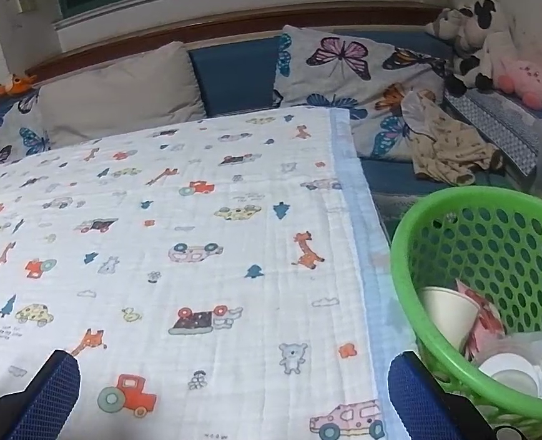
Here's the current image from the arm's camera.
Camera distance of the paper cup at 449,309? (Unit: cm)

Close to 33.7 cm.

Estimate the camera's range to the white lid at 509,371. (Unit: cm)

That's 28.9 cm.

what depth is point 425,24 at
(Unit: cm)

I'd say 146.7 cm.

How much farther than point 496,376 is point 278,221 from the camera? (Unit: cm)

Estimated 10.1 cm.

